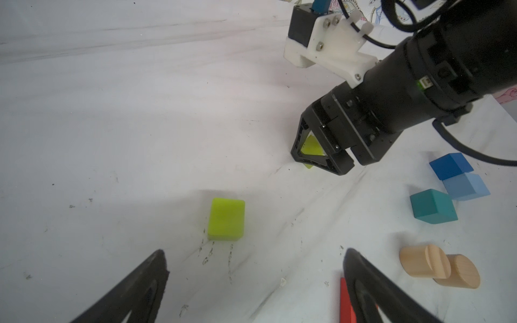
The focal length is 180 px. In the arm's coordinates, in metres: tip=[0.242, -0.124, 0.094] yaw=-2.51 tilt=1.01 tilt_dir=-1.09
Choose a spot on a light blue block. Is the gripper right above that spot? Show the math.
Light blue block: at (465, 187)
Spot straight below the gripper: (231, 265)
Offset right in the picture ≈ 0.330 m
Offset up in the picture ≈ 0.088 m
Picture right, in the arm's axes = (cos(yaw), sin(yaw)) = (cos(-2.51), sin(-2.51)) = (-0.807, -0.590)
Picture up, in the arm's axes = (-sin(yaw), cos(yaw)) = (0.590, -0.807)
Move = offset right * picture right + offset up * picture up = 0.330 * (-0.807, -0.590) + 0.088 * (0.590, -0.807) = (-0.214, -0.266) m
New position = tip + move = (0.242, -0.124) + (-0.214, -0.266) = (0.028, -0.390) m
Distance to move = sqrt((-0.214)^2 + (-0.266)^2) = 0.341 m
Lined up (within 0.02 m)? 0.341 >= 0.02, so no
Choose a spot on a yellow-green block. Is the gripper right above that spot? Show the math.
Yellow-green block: at (227, 212)
Spot straight below the gripper: (231, 265)
Offset right in the picture ≈ -0.010 m
Offset up in the picture ≈ 0.037 m
Picture right, in the arm's axes = (cos(yaw), sin(yaw)) = (cos(-2.51), sin(-2.51)) = (-0.807, -0.590)
Picture up, in the arm's axes = (-sin(yaw), cos(yaw)) = (0.590, -0.807)
Move = offset right * picture right + offset up * picture up = -0.010 * (-0.807, -0.590) + 0.037 * (0.590, -0.807) = (0.030, -0.024) m
New position = tip + move = (0.242, -0.124) + (0.030, -0.024) = (0.272, -0.148) m
Distance to move = sqrt(0.030^2 + (-0.024)^2) = 0.038 m
Lined up (within 0.02 m)? 0.038 >= 0.02, so no
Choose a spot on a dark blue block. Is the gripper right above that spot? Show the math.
Dark blue block: at (451, 165)
Spot straight below the gripper: (231, 265)
Offset right in the picture ≈ 0.325 m
Offset up in the picture ≈ 0.120 m
Picture right, in the arm's axes = (cos(yaw), sin(yaw)) = (cos(-2.51), sin(-2.51)) = (-0.807, -0.590)
Picture up, in the arm's axes = (-sin(yaw), cos(yaw)) = (0.590, -0.807)
Move = offset right * picture right + offset up * picture up = 0.325 * (-0.807, -0.590) + 0.120 * (0.590, -0.807) = (-0.191, -0.289) m
New position = tip + move = (0.242, -0.124) + (-0.191, -0.289) = (0.051, -0.413) m
Distance to move = sqrt((-0.191)^2 + (-0.289)^2) = 0.346 m
Lined up (within 0.02 m)? 0.346 >= 0.02, so no
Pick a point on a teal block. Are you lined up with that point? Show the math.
Teal block: at (431, 203)
Spot straight below the gripper: (231, 265)
Offset right in the picture ≈ 0.245 m
Offset up in the picture ≈ 0.061 m
Picture right, in the arm's axes = (cos(yaw), sin(yaw)) = (cos(-2.51), sin(-2.51)) = (-0.807, -0.590)
Picture up, in the arm's axes = (-sin(yaw), cos(yaw)) = (0.590, -0.807)
Move = offset right * picture right + offset up * picture up = 0.245 * (-0.807, -0.590) + 0.061 * (0.590, -0.807) = (-0.162, -0.194) m
New position = tip + move = (0.242, -0.124) + (-0.162, -0.194) = (0.080, -0.318) m
Distance to move = sqrt((-0.162)^2 + (-0.194)^2) = 0.253 m
Lined up (within 0.02 m)? 0.253 >= 0.02, so no
